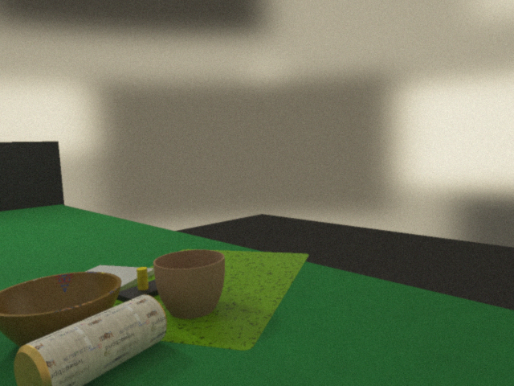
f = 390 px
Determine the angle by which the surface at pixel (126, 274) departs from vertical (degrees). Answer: 90°
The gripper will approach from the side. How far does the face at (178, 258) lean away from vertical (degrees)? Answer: 1°
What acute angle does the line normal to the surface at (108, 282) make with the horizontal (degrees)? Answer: 20°
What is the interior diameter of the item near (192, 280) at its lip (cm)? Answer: 8.7 cm
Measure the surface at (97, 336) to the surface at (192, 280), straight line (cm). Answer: 13.4 cm
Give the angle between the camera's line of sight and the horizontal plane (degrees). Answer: 6°
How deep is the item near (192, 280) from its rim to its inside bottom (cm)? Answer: 6.3 cm
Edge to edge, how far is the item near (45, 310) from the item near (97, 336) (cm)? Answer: 1.4 cm
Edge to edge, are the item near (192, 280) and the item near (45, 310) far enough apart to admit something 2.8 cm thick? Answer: Yes
